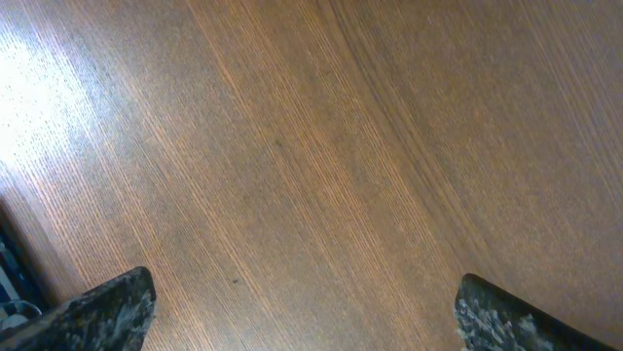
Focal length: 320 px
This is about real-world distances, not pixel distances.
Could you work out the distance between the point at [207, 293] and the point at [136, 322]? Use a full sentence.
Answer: The distance separating the point at [207, 293] and the point at [136, 322] is roughly 20.0 cm.
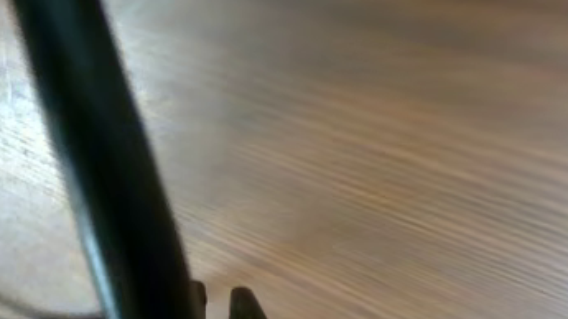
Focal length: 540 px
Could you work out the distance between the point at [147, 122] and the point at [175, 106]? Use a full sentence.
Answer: The distance separating the point at [147, 122] and the point at [175, 106] is roughly 1.2 cm.
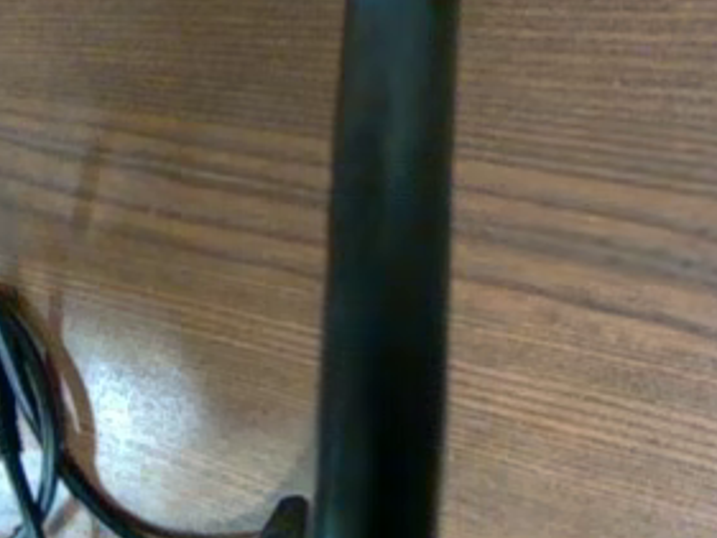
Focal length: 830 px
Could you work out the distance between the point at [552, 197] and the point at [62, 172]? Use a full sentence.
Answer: The distance separating the point at [552, 197] and the point at [62, 172] is roughly 15.5 cm.
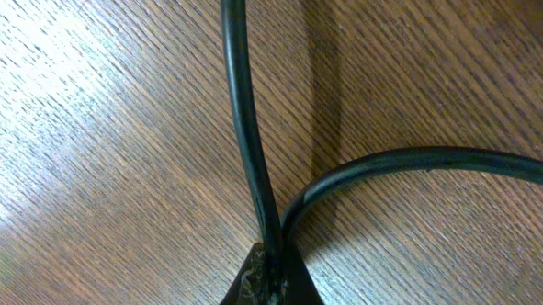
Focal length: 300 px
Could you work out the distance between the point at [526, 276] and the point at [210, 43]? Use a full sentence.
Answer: The distance separating the point at [526, 276] and the point at [210, 43] is roughly 11.6 cm.
